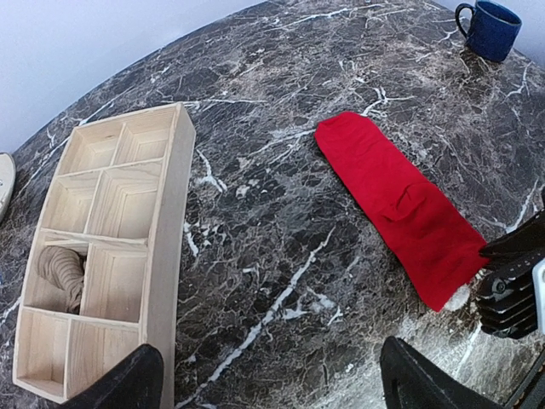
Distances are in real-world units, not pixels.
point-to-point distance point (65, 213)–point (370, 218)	331 mm.
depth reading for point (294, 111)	340 mm.
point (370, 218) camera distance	259 mm.
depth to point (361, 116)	313 mm.
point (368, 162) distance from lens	282 mm.
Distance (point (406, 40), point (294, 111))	264 mm.
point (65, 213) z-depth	287 mm.
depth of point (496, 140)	284 mm.
